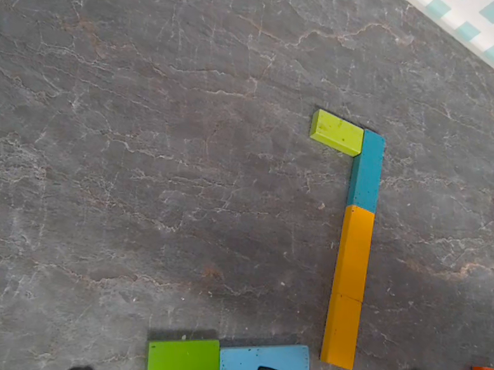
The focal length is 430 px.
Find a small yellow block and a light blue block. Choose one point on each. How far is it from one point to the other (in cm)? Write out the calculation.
Small yellow block: at (335, 130), depth ≈ 47.8 cm
Light blue block: at (242, 360), depth ≈ 37.1 cm
Offset across the image ≈ 22.0 cm
Depth offset = 47.8 - 37.1 = 10.7 cm
Total distance = √(offset across the image² + depth offset²) = √(22.0² + 10.7²) = 24.5 cm
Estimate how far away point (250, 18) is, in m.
0.49
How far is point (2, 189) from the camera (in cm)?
34.9
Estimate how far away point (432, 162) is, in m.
0.54
